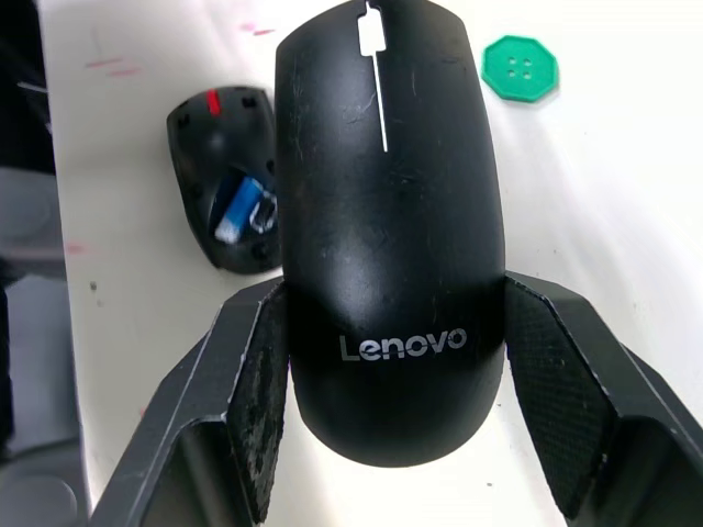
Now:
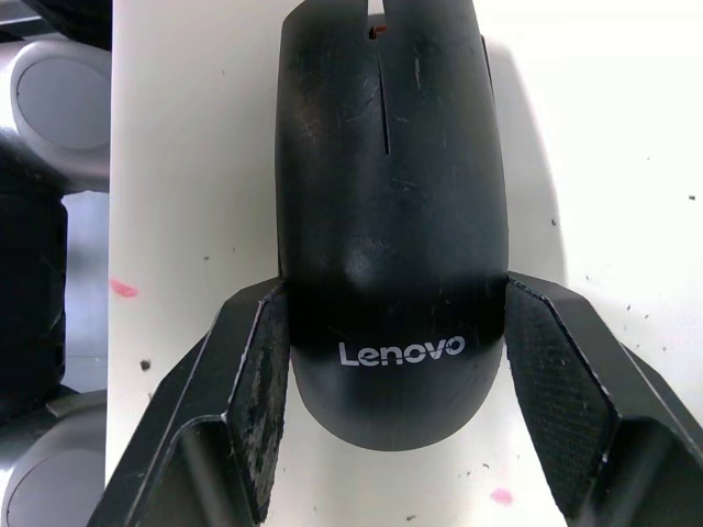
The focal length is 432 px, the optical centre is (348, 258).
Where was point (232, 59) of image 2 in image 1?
[117, 125]
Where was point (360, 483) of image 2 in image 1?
hidden
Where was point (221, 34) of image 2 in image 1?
[109, 114]
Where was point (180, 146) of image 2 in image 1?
[95, 173]
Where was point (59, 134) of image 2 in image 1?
out of view
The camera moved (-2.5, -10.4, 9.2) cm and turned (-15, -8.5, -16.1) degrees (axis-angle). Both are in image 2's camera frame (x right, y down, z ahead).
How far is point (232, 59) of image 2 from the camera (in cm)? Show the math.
Match in image 1: (117, 125)
Lens distortion: small
Corrected for the turn = (117, 125) rotated by (15, 8.5, 16.1) degrees = (232, -56)
Disparity in y = -56 − 59 = -115 px
Pixels from centre = -56 − 258 = -314 px
Depth = (focal length × move down − pixels from centre × move ahead) / disparity = (432 × (-10.4) − (-314) × 9.2) / (-115) = (-4492.8 − (-2888.8)) / (-115) = -1604 / (-115) = 13.9 cm
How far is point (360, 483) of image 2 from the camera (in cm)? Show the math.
Match in image 1: hidden, so can't triangulate
Depth by eye ≈ 12.8 cm
